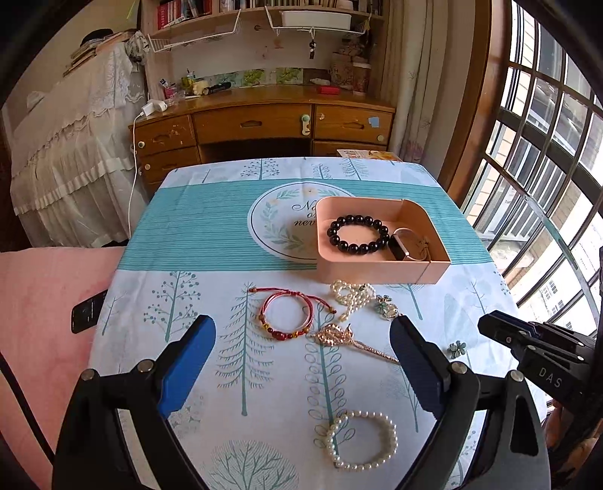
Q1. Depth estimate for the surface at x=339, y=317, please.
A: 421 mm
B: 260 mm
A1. B

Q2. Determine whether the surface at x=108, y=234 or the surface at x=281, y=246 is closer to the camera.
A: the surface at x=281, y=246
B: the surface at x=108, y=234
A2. A

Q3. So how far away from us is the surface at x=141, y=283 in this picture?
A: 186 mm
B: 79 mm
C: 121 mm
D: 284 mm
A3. D

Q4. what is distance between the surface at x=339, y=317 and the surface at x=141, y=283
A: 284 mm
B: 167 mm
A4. A

